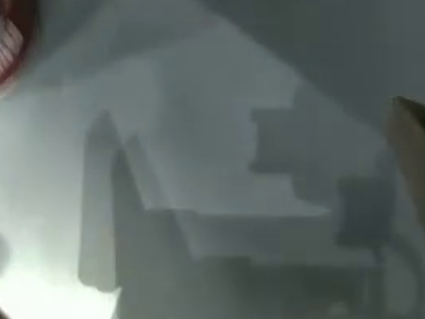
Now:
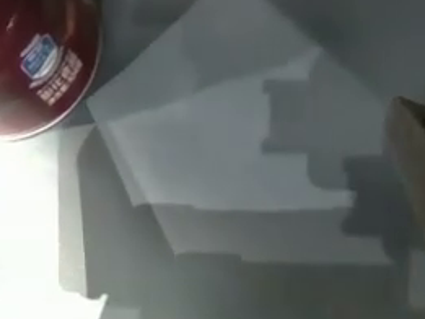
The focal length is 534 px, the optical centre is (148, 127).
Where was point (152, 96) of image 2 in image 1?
[87, 66]
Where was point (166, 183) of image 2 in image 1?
[103, 134]
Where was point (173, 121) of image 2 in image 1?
[105, 84]
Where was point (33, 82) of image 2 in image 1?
out of view
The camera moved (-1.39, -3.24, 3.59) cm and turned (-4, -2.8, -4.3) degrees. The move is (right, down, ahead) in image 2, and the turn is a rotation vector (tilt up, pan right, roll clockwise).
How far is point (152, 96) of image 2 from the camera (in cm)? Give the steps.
Match in image 1: (87, 66)
Lens distortion: small
Corrected for the turn = (87, 66) rotated by (4, 2.8, 4.3) degrees = (119, 25)
Parallax in y = 25 − 96 = -71 px
Pixels from centre = 25 − 127 = -102 px
Depth = (focal length × move down − pixels from centre × move ahead) / parallax = (534 × (-3.24) − (-102) × 3.59) / (-71) = (-1730.16 − (-366.18)) / (-71) = -1363.98 / (-71) = 19.2 cm
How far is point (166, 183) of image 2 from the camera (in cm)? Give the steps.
Match in image 1: (103, 134)
Lens distortion: small
Corrected for the turn = (103, 134) rotated by (4, 2.8, 4.3) degrees = (130, 94)
Parallax in y = 94 − 183 = -89 px
Pixels from centre = 94 − 127 = -33 px
Depth = (focal length × move down − pixels from centre × move ahead) / parallax = (534 × (-3.24) − (-33) × 3.59) / (-89) = (-1730.16 − (-118.47)) / (-89) = -1611.69 / (-89) = 18.1 cm
